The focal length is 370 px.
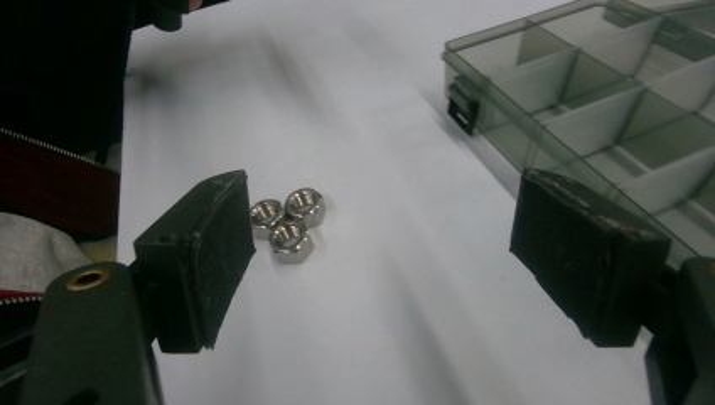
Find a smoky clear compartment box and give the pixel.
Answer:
(607,108)

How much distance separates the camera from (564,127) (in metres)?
0.19

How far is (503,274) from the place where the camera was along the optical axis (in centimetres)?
17.6

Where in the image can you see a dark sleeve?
(58, 76)

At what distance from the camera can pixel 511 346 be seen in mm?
154

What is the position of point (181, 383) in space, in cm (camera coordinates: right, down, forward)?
(-7.9, 8.1, 16.3)

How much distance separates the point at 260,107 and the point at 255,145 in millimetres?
50

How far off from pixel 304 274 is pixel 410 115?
0.464 ft

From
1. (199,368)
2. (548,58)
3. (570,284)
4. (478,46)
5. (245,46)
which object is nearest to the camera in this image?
(570,284)

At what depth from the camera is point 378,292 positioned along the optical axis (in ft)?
0.59

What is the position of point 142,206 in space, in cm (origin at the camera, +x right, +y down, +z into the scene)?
(-14.2, 0.3, 24.2)

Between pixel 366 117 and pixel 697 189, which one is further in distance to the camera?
pixel 366 117

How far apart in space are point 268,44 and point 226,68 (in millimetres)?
52

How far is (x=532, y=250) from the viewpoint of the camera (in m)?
0.10

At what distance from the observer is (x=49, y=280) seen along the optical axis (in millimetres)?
246

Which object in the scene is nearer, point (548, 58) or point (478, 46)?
point (548, 58)

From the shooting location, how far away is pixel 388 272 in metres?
0.19

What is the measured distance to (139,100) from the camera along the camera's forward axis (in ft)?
1.09

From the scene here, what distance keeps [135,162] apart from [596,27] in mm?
359
